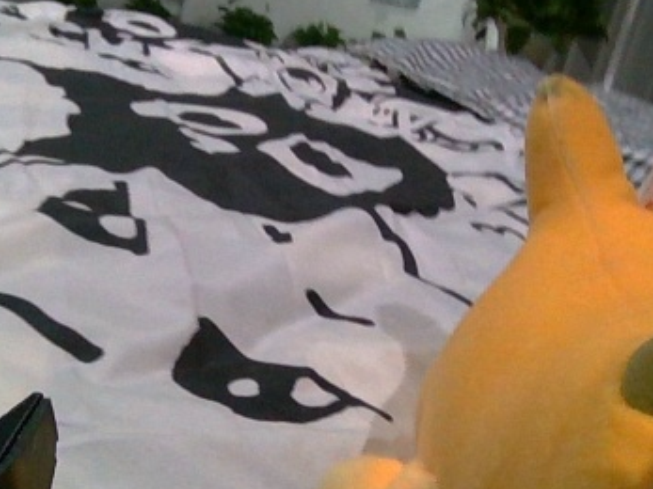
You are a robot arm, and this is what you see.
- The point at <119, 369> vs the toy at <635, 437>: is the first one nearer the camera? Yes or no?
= No.
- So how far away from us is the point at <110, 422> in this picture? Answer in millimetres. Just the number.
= 242
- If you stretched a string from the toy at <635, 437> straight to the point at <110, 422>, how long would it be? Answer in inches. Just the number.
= 6.9
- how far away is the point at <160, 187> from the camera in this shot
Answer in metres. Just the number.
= 0.443
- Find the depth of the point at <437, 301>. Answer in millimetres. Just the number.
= 399
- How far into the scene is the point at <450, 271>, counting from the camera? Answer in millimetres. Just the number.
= 442
